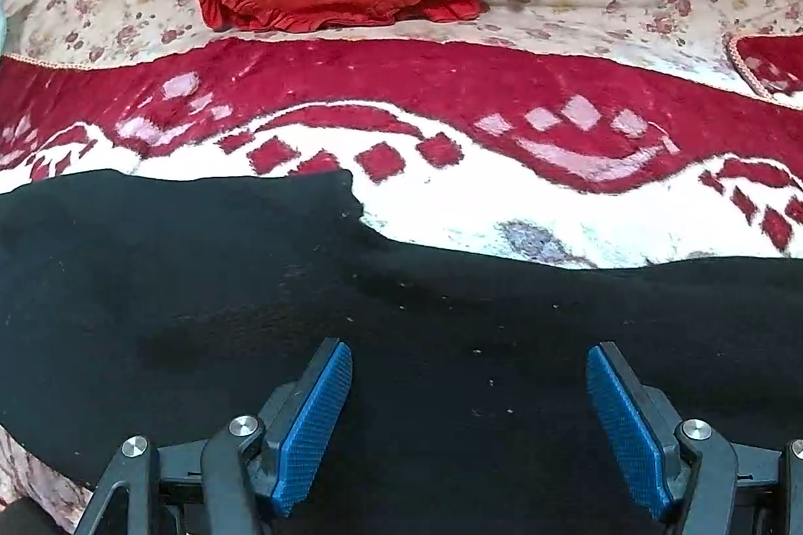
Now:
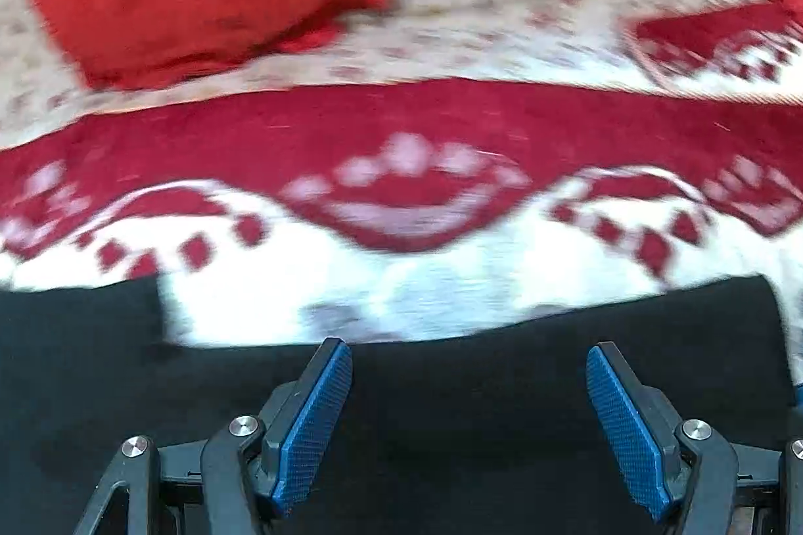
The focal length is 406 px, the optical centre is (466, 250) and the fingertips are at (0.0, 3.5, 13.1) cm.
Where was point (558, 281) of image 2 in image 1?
[712, 235]
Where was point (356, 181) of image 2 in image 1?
[537, 126]
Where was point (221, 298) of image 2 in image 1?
[412, 205]
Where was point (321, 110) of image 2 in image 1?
[493, 64]
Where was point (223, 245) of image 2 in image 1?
[411, 159]
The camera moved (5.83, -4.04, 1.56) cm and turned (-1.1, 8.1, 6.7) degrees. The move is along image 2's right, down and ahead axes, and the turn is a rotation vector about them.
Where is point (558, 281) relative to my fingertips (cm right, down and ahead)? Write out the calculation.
Match in image 1: (712, 235)
Lens distortion: too large to triangulate
Estimated depth ≈ 18.9 cm
Right of the camera = (x − centre x) × depth / focal length = (558 − 466) × 18.9 / 406 = 4.3 cm
Down from the camera = (y − centre y) × depth / focal length = (281 − 250) × 18.9 / 406 = 1.4 cm
Offset = (right, down, depth) − fingertips = (4.3, 1.4, 18.9) − (0.0, 3.5, 13.1) = (4.3, -2.1, 5.8) cm
Between the fingers? no
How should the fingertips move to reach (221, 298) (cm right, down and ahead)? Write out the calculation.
Match in image 1: (412, 205)
Lens distortion: too large to triangulate
Estimated depth ≈ 15.8 cm
Right of the camera ≈ -11.1 cm
Down from the camera ≈ 2.2 cm
Offset = (right, down, depth) − fingertips = (-11.1, 2.2, 15.8) − (0.0, 3.5, 13.1) = (-11.1, -1.3, 2.7) cm
Between the fingers? no
